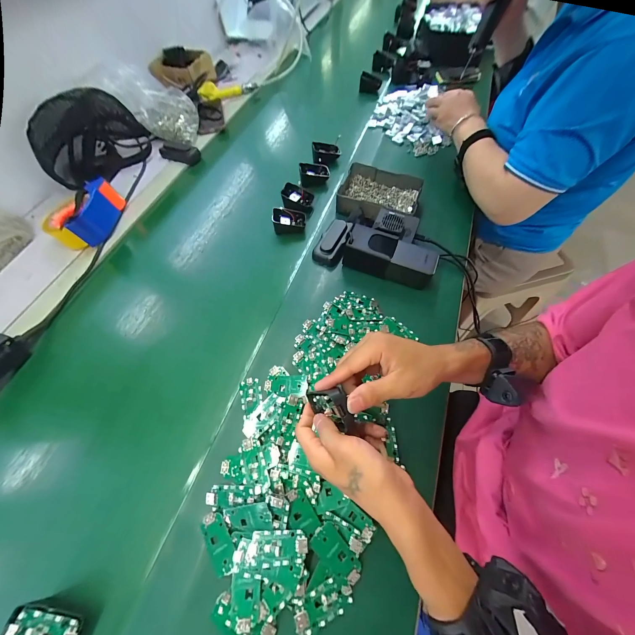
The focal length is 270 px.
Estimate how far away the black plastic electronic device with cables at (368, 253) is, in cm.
50.2
